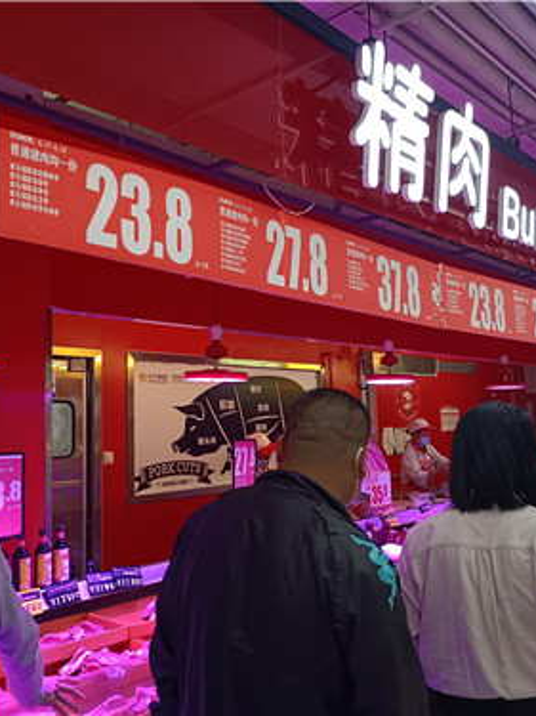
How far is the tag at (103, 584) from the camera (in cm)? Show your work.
Endpoints: (87, 586), (115, 580)
Physical span ≈ 11.3 cm
Span in pixels = √((115 - 87)² + (586 - 580)²) = 29 px
Focal length ≈ 690 px
Distance from the camera = focal length · physical span / span in pixels = 690 · 11.3 / 29 = 268.9 cm
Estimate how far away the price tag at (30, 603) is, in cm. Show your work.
Endpoints: (28, 590), (37, 615)
Physical span ≈ 9.4 cm
Span in pixels = √((37 - 28)² + (615 - 590)²) = 27 px
Distance from the camera = focal length · physical span / span in pixels = 690 · 9.4 / 27 = 240.2 cm
